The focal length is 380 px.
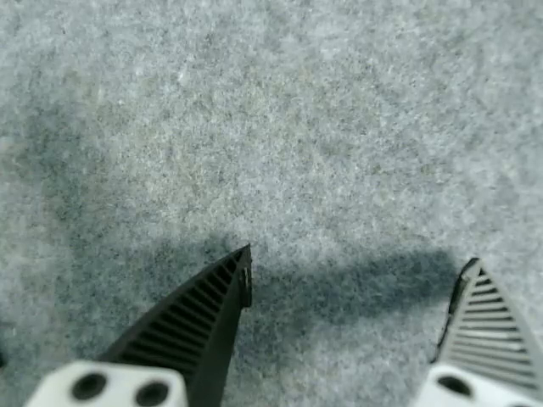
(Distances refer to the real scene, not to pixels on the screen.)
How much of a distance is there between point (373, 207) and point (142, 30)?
0.337 ft

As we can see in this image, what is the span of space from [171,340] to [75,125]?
9.6cm

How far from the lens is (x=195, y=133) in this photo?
0.135m

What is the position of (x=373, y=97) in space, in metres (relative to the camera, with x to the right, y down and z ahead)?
(0.033, -0.034, 0.124)

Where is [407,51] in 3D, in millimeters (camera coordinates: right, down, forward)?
(44, -48, 123)

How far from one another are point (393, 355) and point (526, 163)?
7.2cm

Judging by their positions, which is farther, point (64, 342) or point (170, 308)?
point (64, 342)

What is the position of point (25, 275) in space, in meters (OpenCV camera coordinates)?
(-0.094, 0.028, 0.148)

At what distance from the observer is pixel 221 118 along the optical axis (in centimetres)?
13.3

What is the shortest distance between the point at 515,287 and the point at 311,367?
67mm

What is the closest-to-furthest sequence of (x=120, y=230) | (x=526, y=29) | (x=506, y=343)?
(x=506, y=343)
(x=526, y=29)
(x=120, y=230)

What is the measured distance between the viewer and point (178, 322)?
0.304ft

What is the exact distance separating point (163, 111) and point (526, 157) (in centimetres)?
11.9

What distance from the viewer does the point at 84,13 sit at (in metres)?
0.144

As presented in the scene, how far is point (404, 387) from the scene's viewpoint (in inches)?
4.74

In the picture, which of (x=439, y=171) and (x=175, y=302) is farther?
(x=439, y=171)

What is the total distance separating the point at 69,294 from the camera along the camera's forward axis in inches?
5.67

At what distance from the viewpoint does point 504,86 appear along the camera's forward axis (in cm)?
11.8

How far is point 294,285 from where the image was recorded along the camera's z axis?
12.8 cm

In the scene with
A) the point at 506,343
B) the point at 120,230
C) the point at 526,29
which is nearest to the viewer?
the point at 506,343

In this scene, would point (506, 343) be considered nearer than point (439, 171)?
Yes

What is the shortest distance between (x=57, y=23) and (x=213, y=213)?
0.312ft

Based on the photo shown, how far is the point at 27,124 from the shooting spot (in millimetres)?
146
